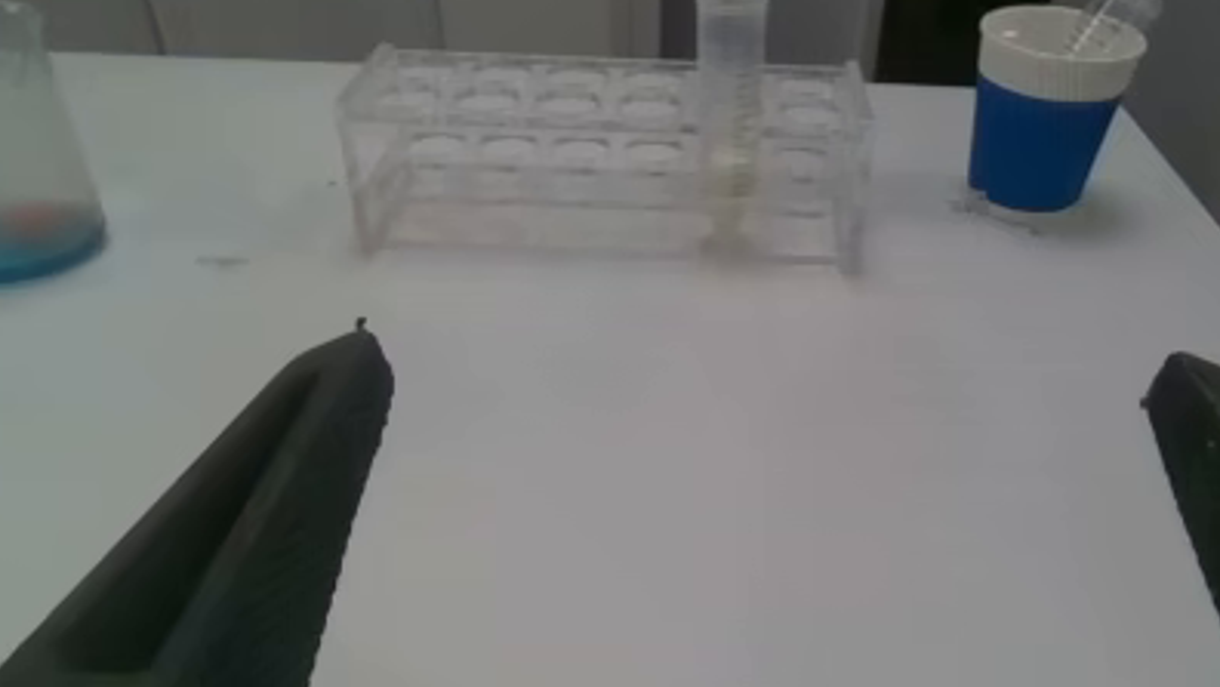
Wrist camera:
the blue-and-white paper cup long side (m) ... 0.103
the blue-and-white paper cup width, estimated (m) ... 0.064
